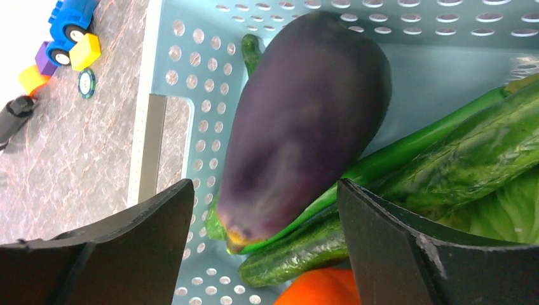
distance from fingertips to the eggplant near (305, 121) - 4.5 cm
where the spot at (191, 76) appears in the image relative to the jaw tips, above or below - above
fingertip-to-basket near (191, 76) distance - 8.9 cm
